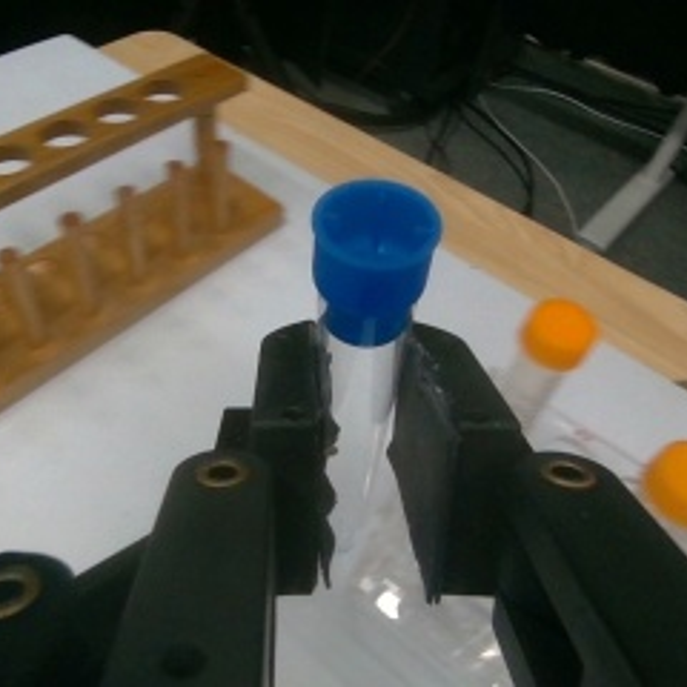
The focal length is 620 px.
[request] With one ping from a sonar on the camera, would it pick up the echo off the orange-capped tube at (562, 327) after the one off the blue cap at (376, 221)?
A) no
B) yes
[reply] B) yes
[request] If a torch held at the camera lights two identical objects, which ends up lit more weakly, the blue cap at (376, 221) or the orange-capped tube?
A) the orange-capped tube
B) the blue cap
[reply] A) the orange-capped tube
[request] Would a gripper entering from the left border of the photo reach the orange-capped tube sooner than one entering from the right border?
A) no
B) yes
[reply] A) no
[request] Numbering the items starting from the image's right edge, which gets number 1, the blue cap at (376, 221) or the orange-capped tube?
A) the blue cap
B) the orange-capped tube
[reply] B) the orange-capped tube
